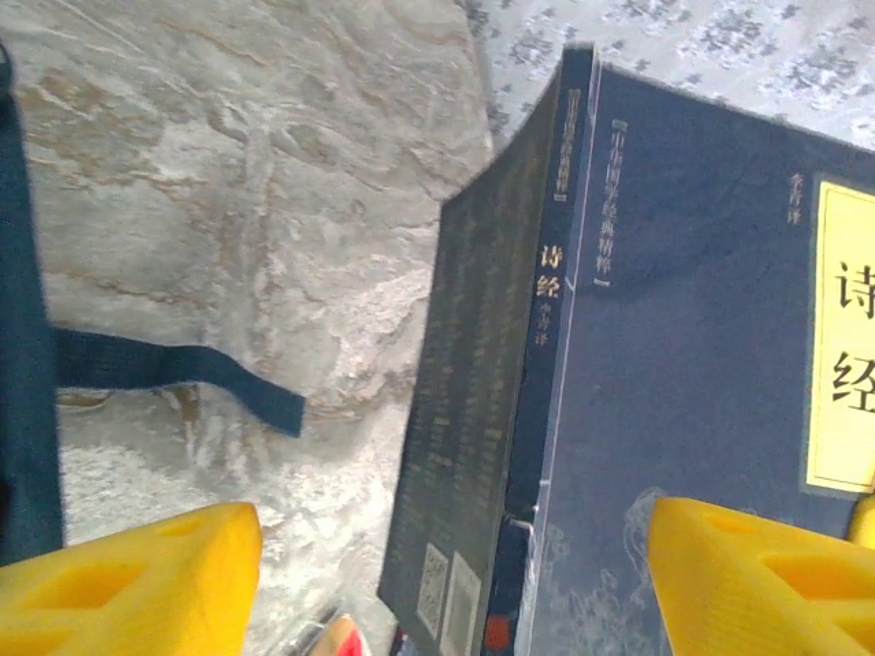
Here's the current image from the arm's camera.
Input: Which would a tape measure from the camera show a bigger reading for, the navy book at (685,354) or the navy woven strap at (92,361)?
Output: the navy woven strap
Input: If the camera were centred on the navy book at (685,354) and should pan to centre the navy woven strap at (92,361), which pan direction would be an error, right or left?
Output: right
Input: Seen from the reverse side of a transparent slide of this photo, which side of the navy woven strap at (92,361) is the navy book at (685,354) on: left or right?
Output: left
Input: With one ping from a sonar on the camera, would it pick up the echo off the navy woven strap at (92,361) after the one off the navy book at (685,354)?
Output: yes
